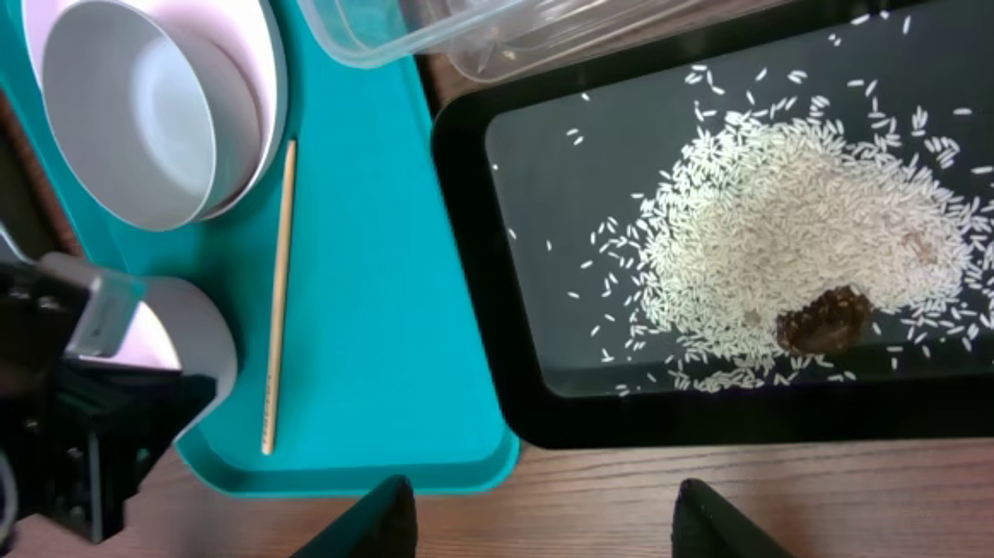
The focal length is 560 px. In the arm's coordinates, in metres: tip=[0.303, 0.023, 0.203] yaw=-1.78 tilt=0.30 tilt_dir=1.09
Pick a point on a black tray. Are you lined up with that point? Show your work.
Black tray: at (953, 403)
Going straight down, the gripper lands at: (661, 240)
Offset right in the image ≈ 0.141 m
Offset up in the image ≈ -0.065 m
Image right, in the arm's axes = (cos(yaw), sin(yaw)) = (cos(-1.78), sin(-1.78)) = (-0.208, -0.978)
Image up, in the arm's axes = (-sin(yaw), cos(yaw)) = (0.978, -0.208)
Move = offset right * image right + offset up * image up = 0.141 * (-0.208, -0.978) + (-0.065) * (0.978, -0.208) = (-0.093, -0.124) m
New position = tip + move = (0.303, 0.023) + (-0.093, -0.124) = (0.210, -0.101) m
Distance to move = sqrt((-0.093)^2 + (-0.124)^2) = 0.155 m
Lined up (within 0.02 m)? 0.155 >= 0.02, so no
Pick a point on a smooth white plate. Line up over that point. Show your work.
Smooth white plate: at (229, 24)
Going straight down, the gripper lands at: (661, 240)
Offset right in the image ≈ -0.247 m
Offset up in the image ≈ 0.107 m
Image right, in the arm's axes = (cos(yaw), sin(yaw)) = (cos(-1.78), sin(-1.78)) = (-0.208, -0.978)
Image up, in the arm's axes = (-sin(yaw), cos(yaw)) = (0.978, -0.208)
Move = offset right * image right + offset up * image up = -0.247 * (-0.208, -0.978) + 0.107 * (0.978, -0.208) = (0.156, 0.219) m
New position = tip + move = (0.303, 0.023) + (0.156, 0.219) = (0.459, 0.242) m
Distance to move = sqrt(0.156^2 + 0.219^2) = 0.269 m
Lined up already (within 0.02 m)? 0.269 >= 0.02, so no
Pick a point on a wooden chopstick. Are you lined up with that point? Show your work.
Wooden chopstick: at (291, 156)
Going straight down, the gripper lands at: (661, 240)
Offset right in the image ≈ -0.219 m
Offset up in the image ≈ 0.035 m
Image right, in the arm's axes = (cos(yaw), sin(yaw)) = (cos(-1.78), sin(-1.78)) = (-0.208, -0.978)
Image up, in the arm's axes = (-sin(yaw), cos(yaw)) = (0.978, -0.208)
Move = offset right * image right + offset up * image up = -0.219 * (-0.208, -0.978) + 0.035 * (0.978, -0.208) = (0.080, 0.207) m
New position = tip + move = (0.303, 0.023) + (0.080, 0.207) = (0.383, 0.230) m
Distance to move = sqrt(0.080^2 + 0.207^2) = 0.222 m
Lined up (within 0.02 m)? 0.222 >= 0.02, so no
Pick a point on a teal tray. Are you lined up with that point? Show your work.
Teal tray: at (388, 401)
Going straight down, the gripper lands at: (661, 240)
Offset right in the image ≈ -0.172 m
Offset up in the image ≈ -0.124 m
Image right, in the arm's axes = (cos(yaw), sin(yaw)) = (cos(-1.78), sin(-1.78)) = (-0.208, -0.978)
Image up, in the arm's axes = (-sin(yaw), cos(yaw)) = (0.978, -0.208)
Move = offset right * image right + offset up * image up = -0.172 * (-0.208, -0.978) + (-0.124) * (0.978, -0.208) = (-0.085, 0.194) m
New position = tip + move = (0.303, 0.023) + (-0.085, 0.194) = (0.218, 0.217) m
Distance to move = sqrt((-0.085)^2 + 0.194^2) = 0.212 m
Lined up (within 0.02 m)? 0.212 >= 0.02, so no
